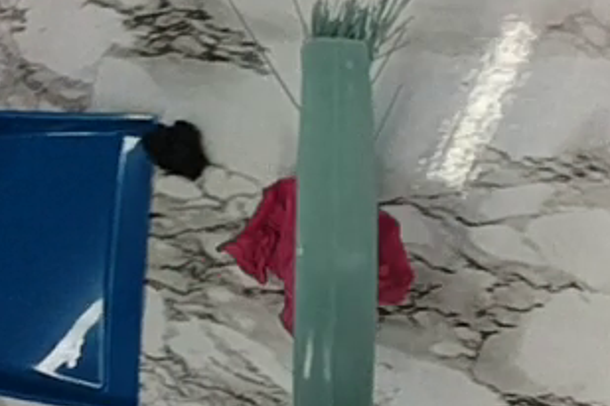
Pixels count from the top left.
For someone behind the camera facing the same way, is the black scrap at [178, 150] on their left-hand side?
yes
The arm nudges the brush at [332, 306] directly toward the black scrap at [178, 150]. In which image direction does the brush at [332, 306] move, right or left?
left
